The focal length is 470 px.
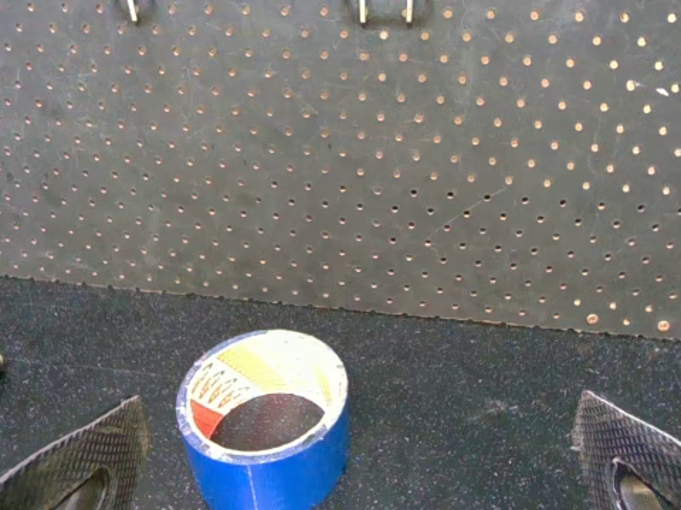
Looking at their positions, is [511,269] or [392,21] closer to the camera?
[392,21]

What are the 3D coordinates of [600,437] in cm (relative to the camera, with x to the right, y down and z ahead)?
(5.0, 3.5, 8.6)

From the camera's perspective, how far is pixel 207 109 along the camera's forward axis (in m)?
0.335

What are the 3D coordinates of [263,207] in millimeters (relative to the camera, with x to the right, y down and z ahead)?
(-58, -36, 358)

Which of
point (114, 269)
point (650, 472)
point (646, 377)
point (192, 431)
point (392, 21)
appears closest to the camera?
point (650, 472)

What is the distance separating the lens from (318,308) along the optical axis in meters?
0.385

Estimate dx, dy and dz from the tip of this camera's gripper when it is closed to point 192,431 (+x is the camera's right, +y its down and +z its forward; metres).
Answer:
(-0.075, 0.052, 0.123)

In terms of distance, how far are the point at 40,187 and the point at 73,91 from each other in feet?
0.299

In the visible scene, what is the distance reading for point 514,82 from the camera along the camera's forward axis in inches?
11.40

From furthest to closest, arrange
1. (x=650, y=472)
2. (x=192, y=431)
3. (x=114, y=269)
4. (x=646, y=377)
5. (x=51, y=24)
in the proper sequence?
(x=114, y=269)
(x=51, y=24)
(x=646, y=377)
(x=192, y=431)
(x=650, y=472)

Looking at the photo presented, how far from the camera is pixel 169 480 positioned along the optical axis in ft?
0.830

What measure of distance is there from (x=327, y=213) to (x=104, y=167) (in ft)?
0.587

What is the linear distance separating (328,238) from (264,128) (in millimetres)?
93

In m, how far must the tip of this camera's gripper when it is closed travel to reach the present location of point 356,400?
0.208

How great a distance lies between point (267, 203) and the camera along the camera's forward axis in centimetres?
35.6

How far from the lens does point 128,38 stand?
0.324 m

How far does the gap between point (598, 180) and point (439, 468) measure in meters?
0.212

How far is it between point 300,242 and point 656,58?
26.4 cm

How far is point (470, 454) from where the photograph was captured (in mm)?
261

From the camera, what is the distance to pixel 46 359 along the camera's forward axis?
0.339m

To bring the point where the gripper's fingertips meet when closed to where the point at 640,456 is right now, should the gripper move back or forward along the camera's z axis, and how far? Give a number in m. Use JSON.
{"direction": "back", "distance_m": 0.025}

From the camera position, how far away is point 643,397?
29.4 cm

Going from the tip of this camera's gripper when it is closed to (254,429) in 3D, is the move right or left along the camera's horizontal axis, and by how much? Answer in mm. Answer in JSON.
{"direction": "left", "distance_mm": 56}

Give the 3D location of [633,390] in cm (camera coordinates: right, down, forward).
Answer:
(19.6, 9.1, 29.9)

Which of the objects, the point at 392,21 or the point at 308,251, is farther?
the point at 308,251

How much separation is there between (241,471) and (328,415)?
48 mm

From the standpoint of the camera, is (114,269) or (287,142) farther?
(114,269)
